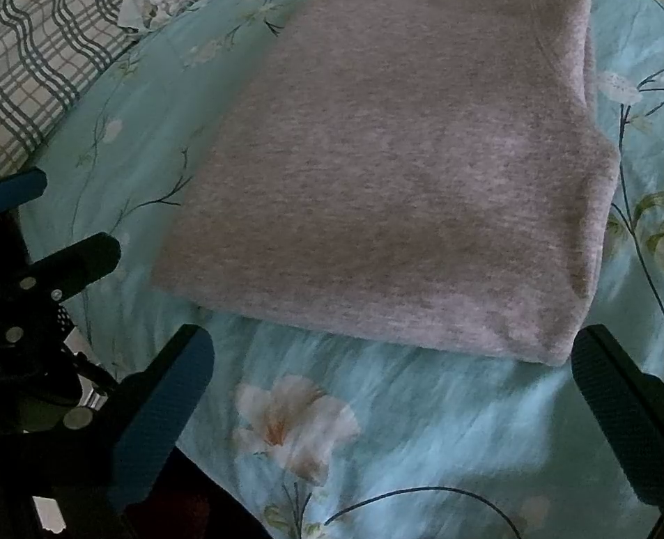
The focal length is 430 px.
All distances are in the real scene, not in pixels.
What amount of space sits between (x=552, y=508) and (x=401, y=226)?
13.2cm

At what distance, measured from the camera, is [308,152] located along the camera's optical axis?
0.21 meters

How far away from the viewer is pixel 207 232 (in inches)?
8.28

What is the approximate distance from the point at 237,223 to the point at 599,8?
31.7 centimetres

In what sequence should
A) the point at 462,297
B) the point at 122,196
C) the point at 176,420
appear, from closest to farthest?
the point at 176,420, the point at 462,297, the point at 122,196

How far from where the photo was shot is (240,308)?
0.646ft

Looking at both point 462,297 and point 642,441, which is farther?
point 462,297

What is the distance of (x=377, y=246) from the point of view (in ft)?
0.57

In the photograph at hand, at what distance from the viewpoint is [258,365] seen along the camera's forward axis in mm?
208

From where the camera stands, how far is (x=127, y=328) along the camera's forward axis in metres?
0.27

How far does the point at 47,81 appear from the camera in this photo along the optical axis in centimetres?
43.4

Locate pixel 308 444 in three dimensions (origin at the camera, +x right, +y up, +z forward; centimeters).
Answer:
(-1.3, -8.0, 18.4)

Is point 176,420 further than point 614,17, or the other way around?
point 614,17

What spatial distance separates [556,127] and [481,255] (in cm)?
7.3

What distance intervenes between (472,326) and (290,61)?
7.83 inches

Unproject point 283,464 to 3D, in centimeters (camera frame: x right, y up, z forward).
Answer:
(-2.5, -9.2, 18.8)

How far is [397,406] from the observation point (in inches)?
6.90

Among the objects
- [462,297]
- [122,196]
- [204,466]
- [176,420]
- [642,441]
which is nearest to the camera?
[642,441]

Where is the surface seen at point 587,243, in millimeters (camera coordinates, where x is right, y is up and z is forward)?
(100, 8, 148)

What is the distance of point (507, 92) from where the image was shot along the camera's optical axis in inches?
7.29

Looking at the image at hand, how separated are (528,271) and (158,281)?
0.18m

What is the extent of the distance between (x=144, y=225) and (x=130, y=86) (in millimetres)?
240

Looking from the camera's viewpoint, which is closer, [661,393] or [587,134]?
[661,393]
